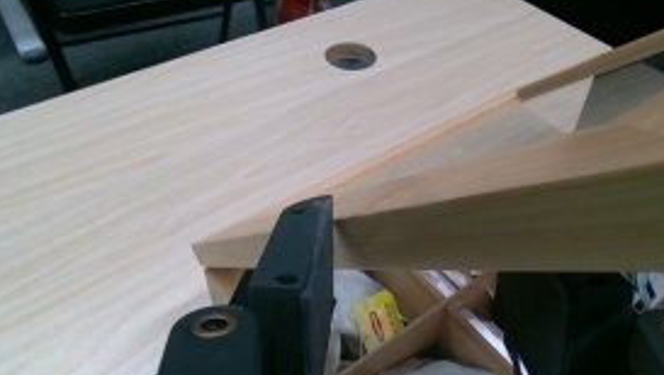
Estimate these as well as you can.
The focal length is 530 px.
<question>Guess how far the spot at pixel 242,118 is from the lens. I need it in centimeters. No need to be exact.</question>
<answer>45 centimeters</answer>
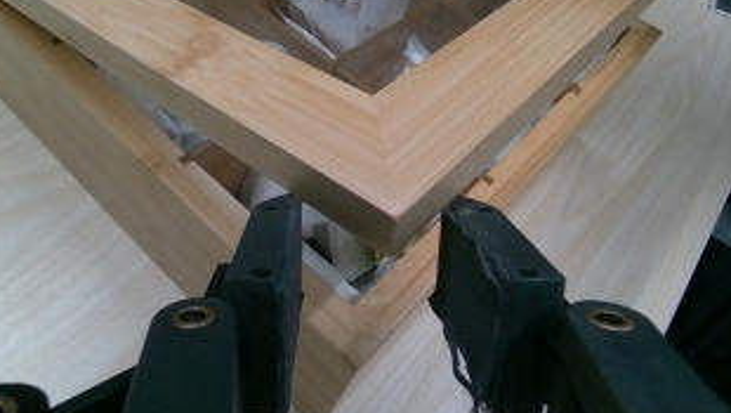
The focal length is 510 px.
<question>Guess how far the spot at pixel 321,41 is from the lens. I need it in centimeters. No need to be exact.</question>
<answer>22 centimeters</answer>
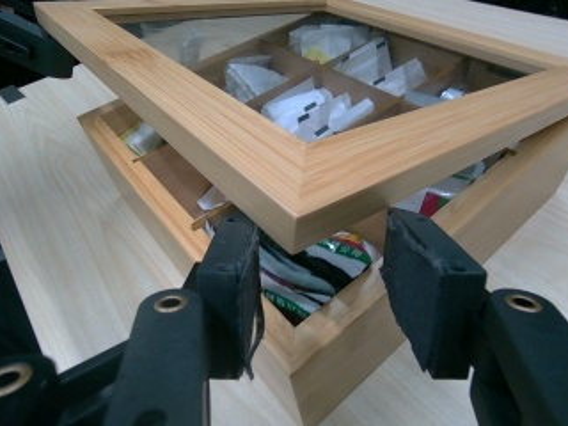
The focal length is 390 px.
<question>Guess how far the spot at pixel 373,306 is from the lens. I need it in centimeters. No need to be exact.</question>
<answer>14 centimeters</answer>
